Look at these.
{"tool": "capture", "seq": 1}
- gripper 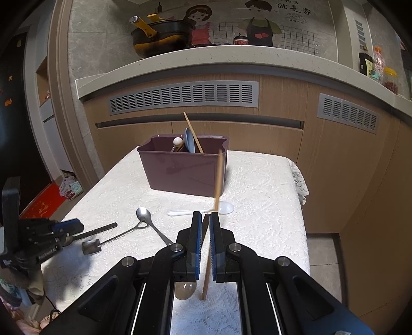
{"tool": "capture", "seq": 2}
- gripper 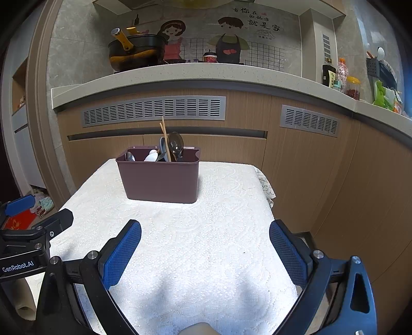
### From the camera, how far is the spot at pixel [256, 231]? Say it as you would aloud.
twenty-nine centimetres

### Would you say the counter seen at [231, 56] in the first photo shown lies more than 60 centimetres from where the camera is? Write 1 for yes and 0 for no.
0

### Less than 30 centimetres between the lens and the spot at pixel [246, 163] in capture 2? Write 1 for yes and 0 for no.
0

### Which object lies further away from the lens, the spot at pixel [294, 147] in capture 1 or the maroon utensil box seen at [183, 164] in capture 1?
the spot at pixel [294, 147] in capture 1

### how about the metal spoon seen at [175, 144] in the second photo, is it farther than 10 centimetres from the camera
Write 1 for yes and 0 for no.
1

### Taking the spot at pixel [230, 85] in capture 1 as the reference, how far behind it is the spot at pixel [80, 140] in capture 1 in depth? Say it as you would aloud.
nineteen centimetres

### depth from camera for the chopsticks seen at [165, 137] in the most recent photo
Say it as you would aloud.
thirty-five centimetres

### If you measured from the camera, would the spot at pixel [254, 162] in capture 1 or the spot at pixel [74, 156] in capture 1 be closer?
the spot at pixel [254, 162] in capture 1

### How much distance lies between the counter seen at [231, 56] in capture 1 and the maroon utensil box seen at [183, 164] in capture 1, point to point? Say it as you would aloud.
thirty-two centimetres

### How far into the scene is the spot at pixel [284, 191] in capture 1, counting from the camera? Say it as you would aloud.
thirty-three centimetres

